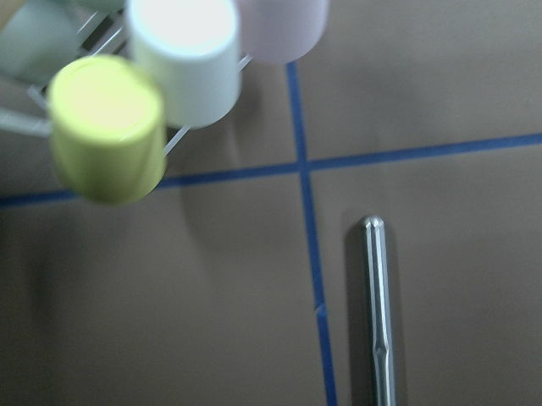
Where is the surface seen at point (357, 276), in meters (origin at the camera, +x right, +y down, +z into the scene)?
(0.079, 0.065, 0.361)

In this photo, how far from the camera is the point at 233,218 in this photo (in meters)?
0.364

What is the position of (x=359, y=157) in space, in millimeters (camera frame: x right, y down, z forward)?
(80, -43, 357)

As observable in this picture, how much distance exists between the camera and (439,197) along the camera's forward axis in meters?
0.356

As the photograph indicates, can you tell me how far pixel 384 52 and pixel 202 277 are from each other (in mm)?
262

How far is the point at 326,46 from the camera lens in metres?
0.355

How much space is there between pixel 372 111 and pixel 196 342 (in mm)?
268

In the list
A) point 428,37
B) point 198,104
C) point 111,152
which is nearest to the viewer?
point 111,152

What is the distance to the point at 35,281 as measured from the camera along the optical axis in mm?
373

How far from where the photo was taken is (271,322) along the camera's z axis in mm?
366

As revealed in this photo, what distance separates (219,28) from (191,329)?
266 millimetres

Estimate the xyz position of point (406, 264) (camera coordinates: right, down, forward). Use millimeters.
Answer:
(123, 54, 359)

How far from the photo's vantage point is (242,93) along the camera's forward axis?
35.9cm

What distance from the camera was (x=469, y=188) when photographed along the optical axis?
1.163 ft

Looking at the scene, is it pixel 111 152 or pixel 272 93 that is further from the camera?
pixel 272 93

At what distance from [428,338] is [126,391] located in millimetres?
287

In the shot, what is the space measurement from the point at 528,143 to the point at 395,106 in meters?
0.123

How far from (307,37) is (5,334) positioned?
38.4cm

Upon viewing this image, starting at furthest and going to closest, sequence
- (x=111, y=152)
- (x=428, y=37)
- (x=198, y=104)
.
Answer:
(x=428, y=37) > (x=198, y=104) > (x=111, y=152)

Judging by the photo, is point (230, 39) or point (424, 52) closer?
point (230, 39)

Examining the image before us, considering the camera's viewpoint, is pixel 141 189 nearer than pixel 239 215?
Yes

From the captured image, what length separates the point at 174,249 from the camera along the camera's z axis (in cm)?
36.7

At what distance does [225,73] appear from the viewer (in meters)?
0.240
